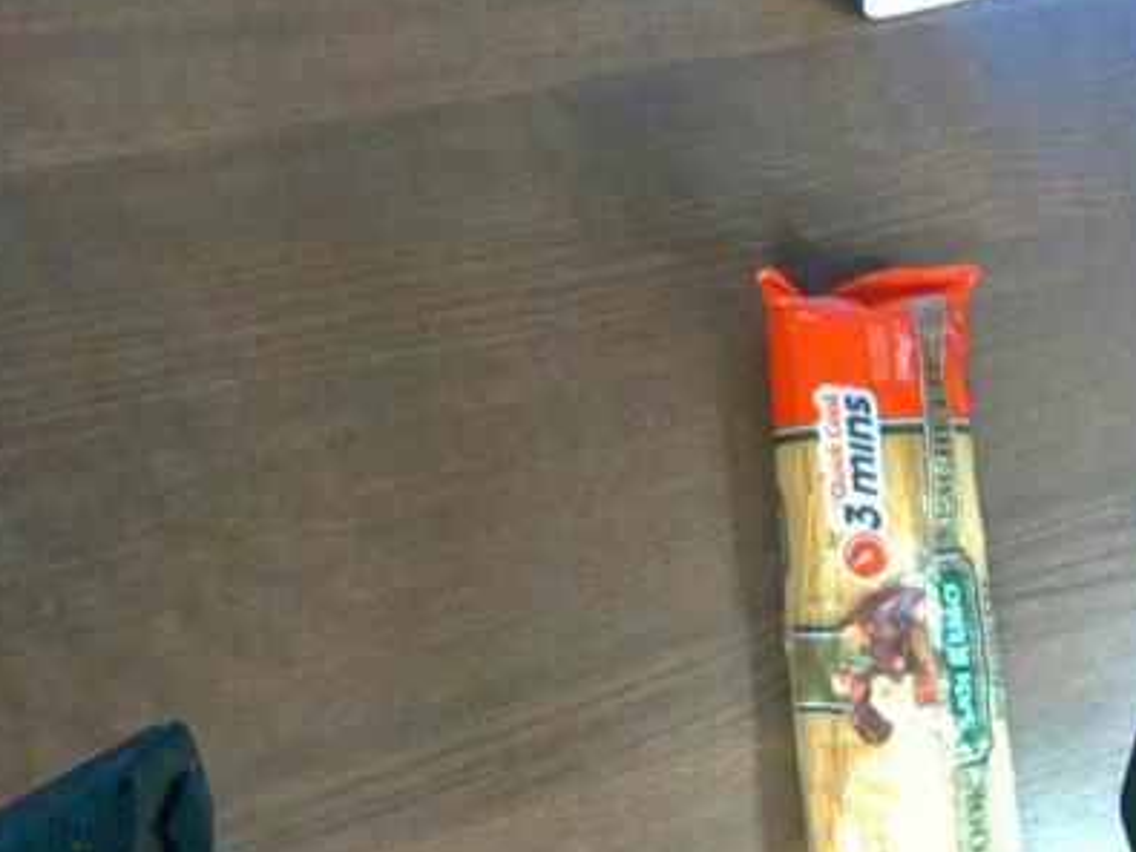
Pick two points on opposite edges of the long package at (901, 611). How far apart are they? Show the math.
True size ≈ 7.8 cm
Edge pixels: (787, 621), (987, 604)
Size in the image = √((987 - 787)² + (621 - 604)²) = 201 px
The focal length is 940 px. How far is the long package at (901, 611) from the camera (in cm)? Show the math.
Depth = focal length · true size / size in the image = 940 · 7.8 / 201 = 36.5 cm
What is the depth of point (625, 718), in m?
0.365
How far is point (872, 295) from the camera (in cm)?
37.7
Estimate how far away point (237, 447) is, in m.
0.353
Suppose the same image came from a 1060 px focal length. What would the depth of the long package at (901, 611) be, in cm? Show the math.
Depth = focal length · true size / size in the image = 1060 · 7.8 / 201 = 41.1 cm
